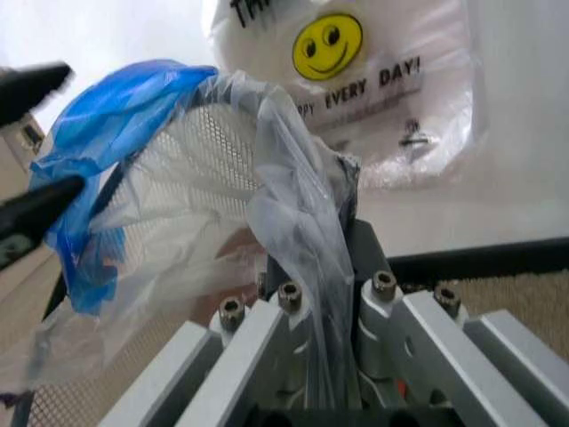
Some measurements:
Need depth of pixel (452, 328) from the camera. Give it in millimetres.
71

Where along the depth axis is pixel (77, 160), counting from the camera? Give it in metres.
0.176

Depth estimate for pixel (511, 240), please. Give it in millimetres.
466

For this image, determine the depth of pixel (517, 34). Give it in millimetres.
356

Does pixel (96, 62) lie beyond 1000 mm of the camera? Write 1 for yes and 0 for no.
0

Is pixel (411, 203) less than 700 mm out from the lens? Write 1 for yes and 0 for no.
1

